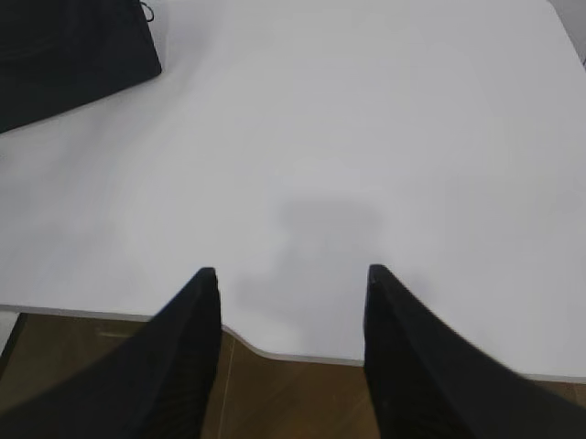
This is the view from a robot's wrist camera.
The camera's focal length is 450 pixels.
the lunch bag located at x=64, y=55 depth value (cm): 50.3
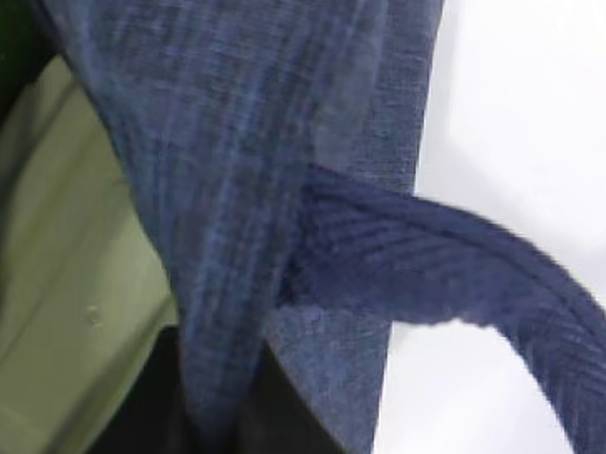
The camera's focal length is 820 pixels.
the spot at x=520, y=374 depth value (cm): 28.0
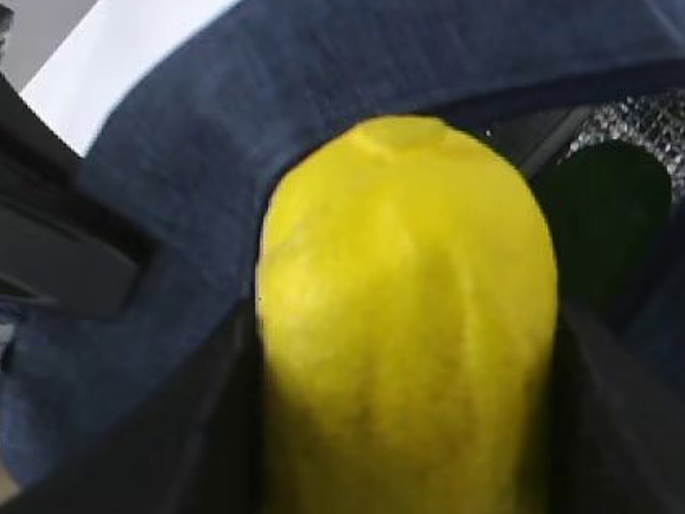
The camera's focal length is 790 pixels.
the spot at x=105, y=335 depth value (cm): 15.3
